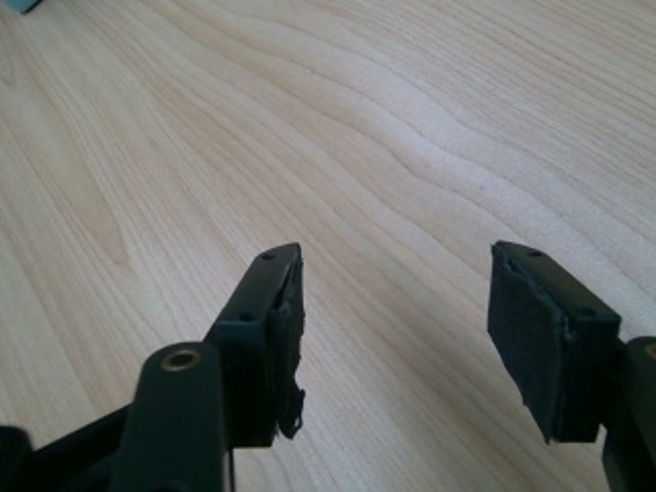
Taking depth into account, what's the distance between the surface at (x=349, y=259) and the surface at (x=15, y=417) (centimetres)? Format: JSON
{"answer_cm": 14.1}
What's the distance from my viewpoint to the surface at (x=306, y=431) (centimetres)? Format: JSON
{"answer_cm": 14.3}
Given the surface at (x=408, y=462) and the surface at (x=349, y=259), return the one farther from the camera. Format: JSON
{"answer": "surface at (x=349, y=259)"}
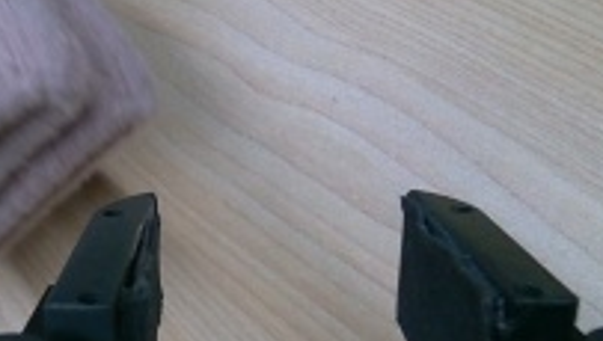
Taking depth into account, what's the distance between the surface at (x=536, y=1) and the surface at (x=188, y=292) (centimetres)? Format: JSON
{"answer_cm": 13.9}
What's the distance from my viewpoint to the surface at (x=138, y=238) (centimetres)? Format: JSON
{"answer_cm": 8.9}
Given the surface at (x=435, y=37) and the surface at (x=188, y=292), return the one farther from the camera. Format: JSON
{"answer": "surface at (x=435, y=37)"}
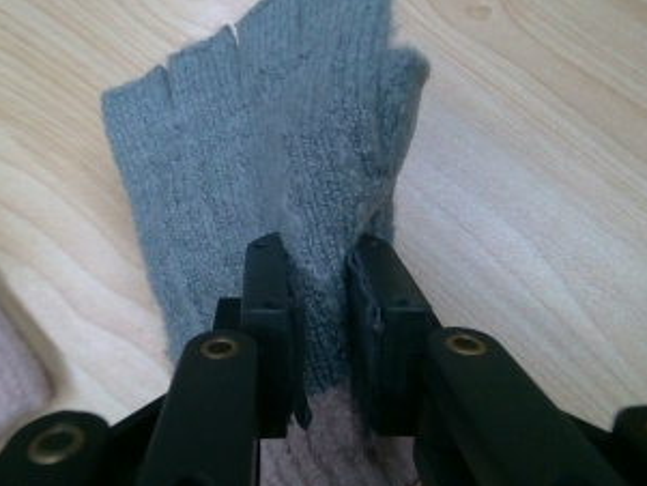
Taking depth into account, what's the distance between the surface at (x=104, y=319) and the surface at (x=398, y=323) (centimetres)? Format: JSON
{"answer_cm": 13.4}
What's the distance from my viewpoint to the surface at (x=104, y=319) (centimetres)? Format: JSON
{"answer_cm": 16.9}
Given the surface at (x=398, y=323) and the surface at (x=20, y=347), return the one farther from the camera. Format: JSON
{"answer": "surface at (x=20, y=347)"}
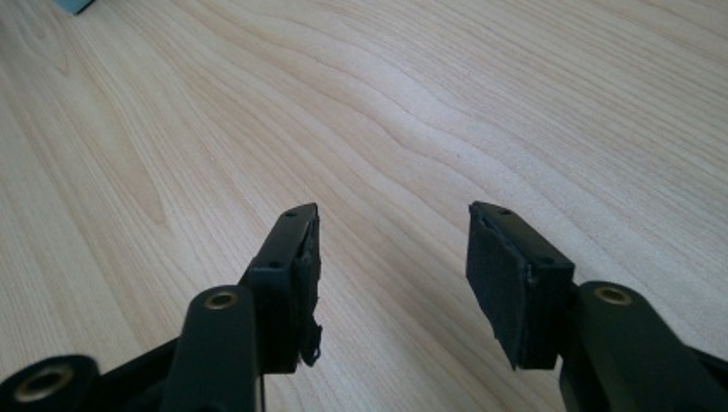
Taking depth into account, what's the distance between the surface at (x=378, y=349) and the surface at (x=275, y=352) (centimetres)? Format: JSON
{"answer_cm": 7.4}
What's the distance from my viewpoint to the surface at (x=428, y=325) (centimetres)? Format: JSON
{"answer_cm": 14.0}
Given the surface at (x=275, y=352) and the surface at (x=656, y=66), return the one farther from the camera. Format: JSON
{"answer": "surface at (x=656, y=66)"}
